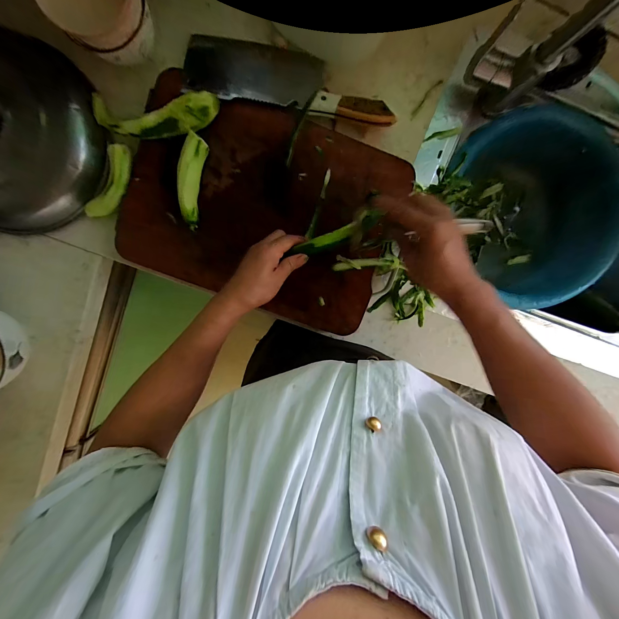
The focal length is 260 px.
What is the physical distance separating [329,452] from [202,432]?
94mm

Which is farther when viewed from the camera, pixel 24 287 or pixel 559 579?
pixel 24 287

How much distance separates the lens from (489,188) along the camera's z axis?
514 mm

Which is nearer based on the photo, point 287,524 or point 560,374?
point 287,524

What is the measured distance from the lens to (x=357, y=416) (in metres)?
0.20

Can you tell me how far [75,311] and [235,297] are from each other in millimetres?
343

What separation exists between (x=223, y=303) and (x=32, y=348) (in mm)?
407

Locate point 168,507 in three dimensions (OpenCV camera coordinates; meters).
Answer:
(-0.083, 0.116, 0.154)

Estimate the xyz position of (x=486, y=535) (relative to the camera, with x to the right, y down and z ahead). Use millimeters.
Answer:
(96, 123, 143)

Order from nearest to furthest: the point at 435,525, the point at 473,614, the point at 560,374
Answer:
the point at 473,614 → the point at 435,525 → the point at 560,374

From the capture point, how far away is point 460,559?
13.3 centimetres

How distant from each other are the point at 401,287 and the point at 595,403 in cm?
25.6

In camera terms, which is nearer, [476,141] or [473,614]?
[473,614]

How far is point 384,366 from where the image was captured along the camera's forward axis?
0.770 feet

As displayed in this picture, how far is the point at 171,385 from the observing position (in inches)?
11.35

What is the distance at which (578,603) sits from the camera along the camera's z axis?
0.12 m

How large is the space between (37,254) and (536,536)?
66.7cm

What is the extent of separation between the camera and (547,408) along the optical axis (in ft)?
0.81

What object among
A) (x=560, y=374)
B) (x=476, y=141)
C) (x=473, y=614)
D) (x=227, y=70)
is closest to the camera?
(x=473, y=614)

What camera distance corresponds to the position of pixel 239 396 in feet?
0.72

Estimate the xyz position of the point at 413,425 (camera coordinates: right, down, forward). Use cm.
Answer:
(7.7, 8.5, 19.4)

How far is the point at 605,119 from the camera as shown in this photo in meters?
0.41

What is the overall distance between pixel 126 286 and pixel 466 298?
572mm
